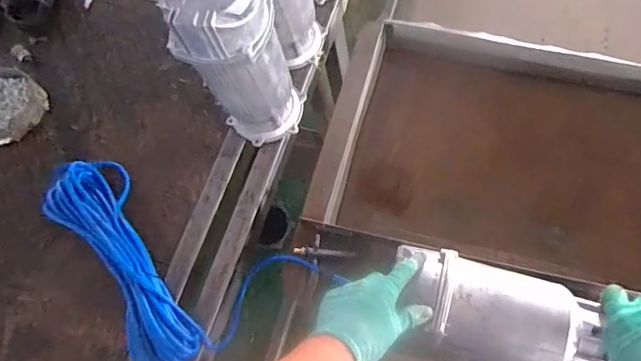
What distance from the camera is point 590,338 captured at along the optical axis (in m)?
0.55

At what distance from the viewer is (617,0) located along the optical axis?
6.463ft

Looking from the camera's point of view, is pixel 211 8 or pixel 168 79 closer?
pixel 211 8

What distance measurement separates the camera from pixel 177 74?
933 mm

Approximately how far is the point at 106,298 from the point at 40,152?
0.33m

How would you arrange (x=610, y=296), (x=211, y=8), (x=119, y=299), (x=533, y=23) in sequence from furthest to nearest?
(x=533, y=23), (x=119, y=299), (x=211, y=8), (x=610, y=296)

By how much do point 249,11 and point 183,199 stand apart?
366 millimetres

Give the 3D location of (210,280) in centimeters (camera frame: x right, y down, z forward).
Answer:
(-16.8, 15.6, 76.1)

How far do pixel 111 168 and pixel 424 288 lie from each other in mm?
571

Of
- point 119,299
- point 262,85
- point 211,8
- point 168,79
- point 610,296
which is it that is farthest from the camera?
point 168,79

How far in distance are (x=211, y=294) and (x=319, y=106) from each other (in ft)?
2.00

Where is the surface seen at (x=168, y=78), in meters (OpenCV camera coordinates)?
(-0.283, -0.195, 0.935)

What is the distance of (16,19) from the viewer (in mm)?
1028

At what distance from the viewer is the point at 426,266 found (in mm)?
603

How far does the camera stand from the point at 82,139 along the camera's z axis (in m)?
0.92

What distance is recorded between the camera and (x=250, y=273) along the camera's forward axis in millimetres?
801

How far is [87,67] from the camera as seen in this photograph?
0.98 m

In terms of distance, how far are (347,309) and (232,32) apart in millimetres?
365

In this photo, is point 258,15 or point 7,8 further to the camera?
point 7,8

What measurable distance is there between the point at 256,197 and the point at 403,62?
411 millimetres

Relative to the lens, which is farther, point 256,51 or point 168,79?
point 168,79

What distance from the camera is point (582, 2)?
1.94 metres

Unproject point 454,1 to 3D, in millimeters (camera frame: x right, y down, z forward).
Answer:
(571, -758, 1925)
